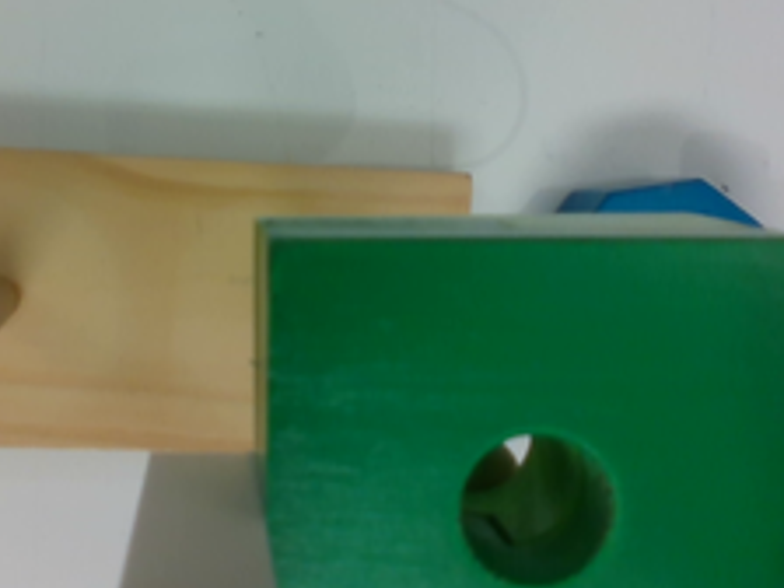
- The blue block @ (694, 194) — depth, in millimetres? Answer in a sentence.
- The depth at the blue block @ (694, 194) is 321 millimeters.
